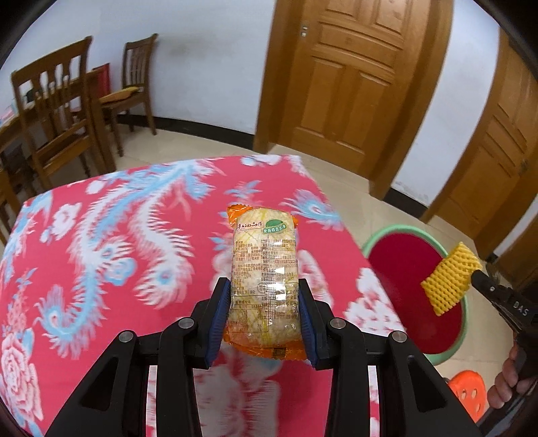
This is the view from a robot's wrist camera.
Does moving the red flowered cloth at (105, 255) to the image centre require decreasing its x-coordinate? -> no
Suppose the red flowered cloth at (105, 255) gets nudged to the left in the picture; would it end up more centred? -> no
